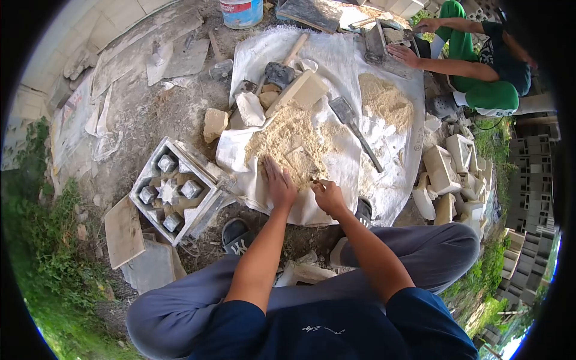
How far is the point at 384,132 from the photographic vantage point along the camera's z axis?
647mm

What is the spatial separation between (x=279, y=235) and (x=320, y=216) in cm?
18.2

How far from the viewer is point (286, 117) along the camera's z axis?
0.610 metres

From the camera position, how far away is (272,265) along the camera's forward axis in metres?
0.382

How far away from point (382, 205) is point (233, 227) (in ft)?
1.846

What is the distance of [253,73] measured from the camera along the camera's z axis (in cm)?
58.3

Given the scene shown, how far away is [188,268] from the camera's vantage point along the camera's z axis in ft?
1.906

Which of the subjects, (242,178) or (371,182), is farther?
(371,182)

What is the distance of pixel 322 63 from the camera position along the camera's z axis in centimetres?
58.9

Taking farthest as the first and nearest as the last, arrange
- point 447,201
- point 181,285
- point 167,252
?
point 447,201 > point 167,252 > point 181,285

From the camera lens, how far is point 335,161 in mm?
627

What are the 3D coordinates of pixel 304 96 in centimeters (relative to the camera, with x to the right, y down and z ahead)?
(6.9, -30.1, 56.3)

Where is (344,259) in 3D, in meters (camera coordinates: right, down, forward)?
(0.198, 0.240, 0.552)

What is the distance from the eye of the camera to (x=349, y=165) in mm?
630

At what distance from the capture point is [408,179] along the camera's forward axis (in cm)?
65.1

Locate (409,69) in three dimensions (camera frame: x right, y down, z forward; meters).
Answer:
(0.591, -0.549, 0.584)

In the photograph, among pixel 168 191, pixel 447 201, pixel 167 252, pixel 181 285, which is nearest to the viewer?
pixel 181 285

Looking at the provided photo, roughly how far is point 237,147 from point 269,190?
0.171 meters

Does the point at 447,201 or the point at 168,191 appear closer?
the point at 168,191

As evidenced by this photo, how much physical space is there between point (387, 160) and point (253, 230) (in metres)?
0.575

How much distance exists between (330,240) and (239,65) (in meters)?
0.714

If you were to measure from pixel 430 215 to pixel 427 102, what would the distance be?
535 mm

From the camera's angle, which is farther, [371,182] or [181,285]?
[371,182]
